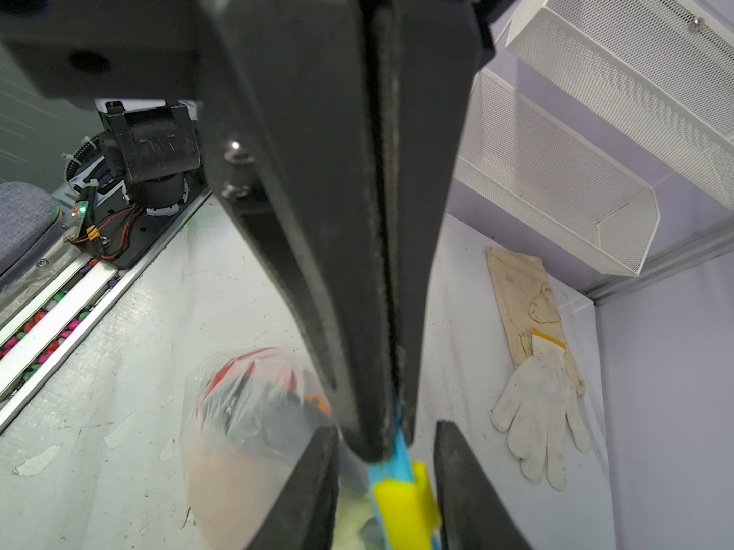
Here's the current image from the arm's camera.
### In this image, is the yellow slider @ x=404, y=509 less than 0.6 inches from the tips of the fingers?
no

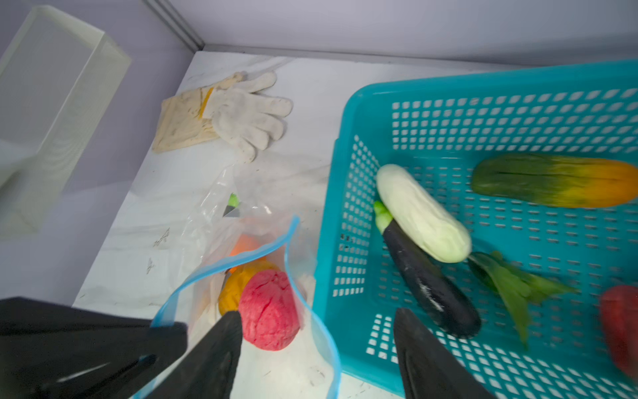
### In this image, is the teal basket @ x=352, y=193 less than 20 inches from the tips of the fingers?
yes

